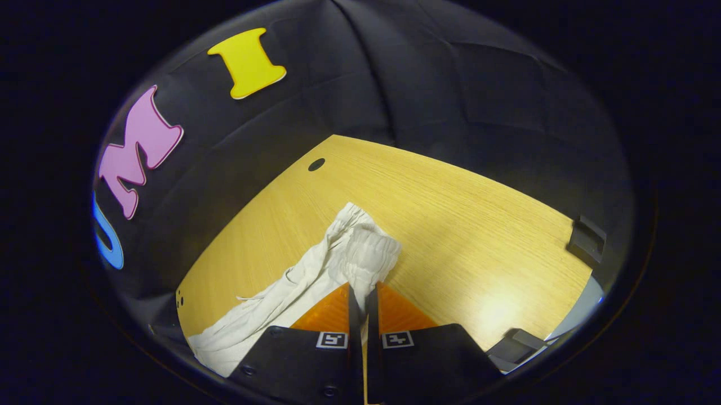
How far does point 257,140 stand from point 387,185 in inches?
16.65

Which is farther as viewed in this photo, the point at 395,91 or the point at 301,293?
the point at 395,91

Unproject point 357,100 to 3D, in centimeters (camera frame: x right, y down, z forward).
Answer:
(-1.3, -43.0, 54.3)

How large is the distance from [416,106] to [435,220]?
52.2 cm

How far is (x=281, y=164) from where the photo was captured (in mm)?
551

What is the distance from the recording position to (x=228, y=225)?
49.9 cm

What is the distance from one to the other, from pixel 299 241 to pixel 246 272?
162 millimetres

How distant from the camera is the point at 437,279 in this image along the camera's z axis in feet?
0.596

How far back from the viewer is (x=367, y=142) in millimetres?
480

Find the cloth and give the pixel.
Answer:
(265, 320)

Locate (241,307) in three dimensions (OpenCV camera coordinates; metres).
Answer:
(-0.216, 0.205, 0.222)

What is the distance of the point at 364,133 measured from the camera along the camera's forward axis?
2.091 ft

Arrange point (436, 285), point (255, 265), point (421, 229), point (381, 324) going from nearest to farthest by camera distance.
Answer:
point (381, 324)
point (436, 285)
point (421, 229)
point (255, 265)

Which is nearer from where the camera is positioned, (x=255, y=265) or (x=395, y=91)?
(x=255, y=265)

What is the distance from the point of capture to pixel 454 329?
0.192ft

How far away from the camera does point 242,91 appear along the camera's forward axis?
0.307 m

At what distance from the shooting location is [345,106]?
551mm

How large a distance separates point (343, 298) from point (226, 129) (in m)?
0.542

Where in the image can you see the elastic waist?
[369, 253]
